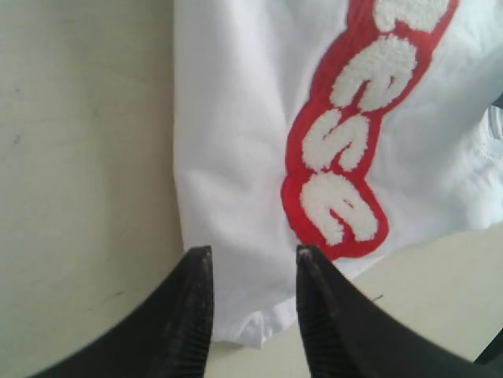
The white T-shirt at (331, 130) on the left side of the tool? Answer yes or no. Answer: no
Along the approach vector, what's the offset from the TCP to the white T-shirt at (331, 130)? Report lengths in centimeters. Digits only. Answer: 9.0
